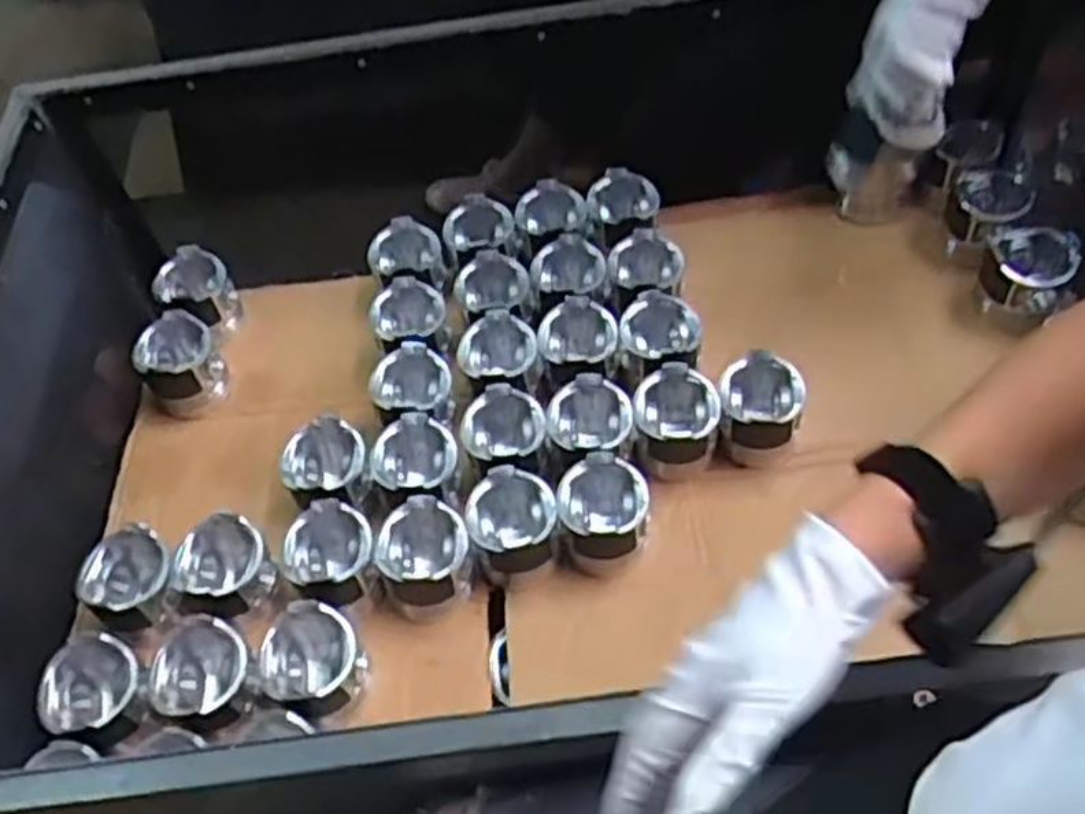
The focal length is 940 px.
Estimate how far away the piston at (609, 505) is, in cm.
86.6
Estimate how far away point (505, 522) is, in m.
0.832
